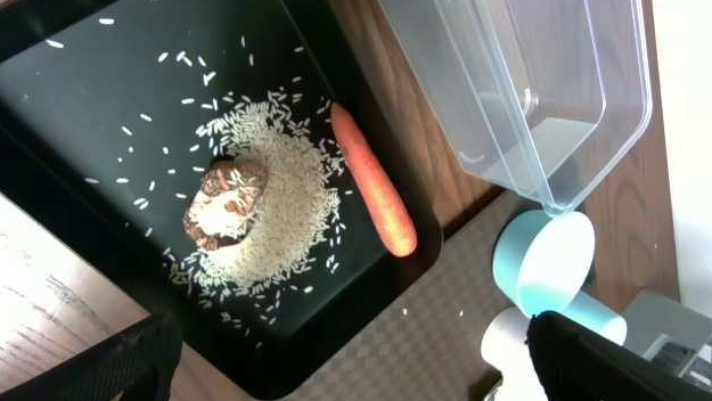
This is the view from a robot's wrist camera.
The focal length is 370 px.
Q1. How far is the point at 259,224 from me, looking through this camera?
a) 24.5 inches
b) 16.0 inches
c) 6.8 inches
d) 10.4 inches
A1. d

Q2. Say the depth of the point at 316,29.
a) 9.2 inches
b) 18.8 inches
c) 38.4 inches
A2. a

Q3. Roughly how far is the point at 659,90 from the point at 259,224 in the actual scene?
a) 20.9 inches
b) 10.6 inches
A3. a

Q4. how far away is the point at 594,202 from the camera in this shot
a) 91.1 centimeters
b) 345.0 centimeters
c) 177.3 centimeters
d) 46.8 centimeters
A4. d

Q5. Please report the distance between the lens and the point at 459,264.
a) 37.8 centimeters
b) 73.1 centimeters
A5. a

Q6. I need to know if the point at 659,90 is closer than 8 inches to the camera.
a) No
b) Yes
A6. a

